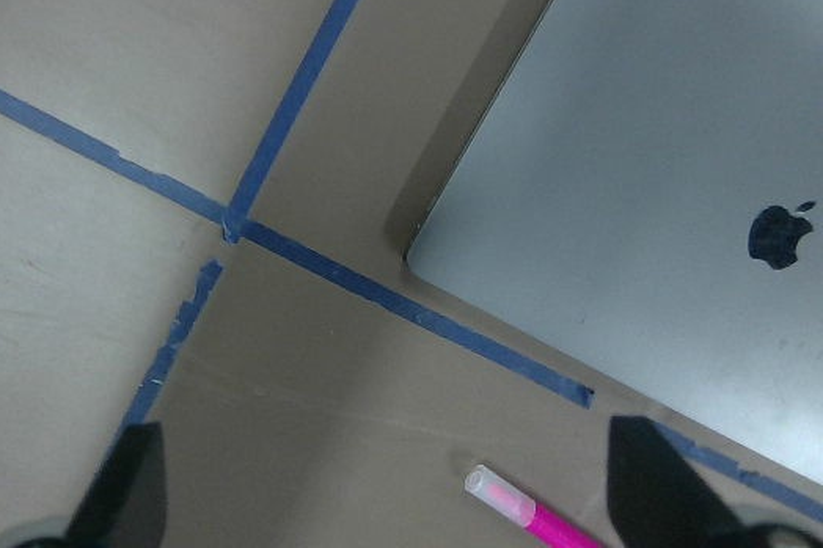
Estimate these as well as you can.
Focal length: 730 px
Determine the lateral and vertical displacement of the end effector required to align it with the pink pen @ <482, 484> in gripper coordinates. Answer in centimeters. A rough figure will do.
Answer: right 7 centimeters, down 13 centimeters
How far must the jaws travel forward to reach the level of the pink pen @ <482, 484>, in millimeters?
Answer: 203 millimeters
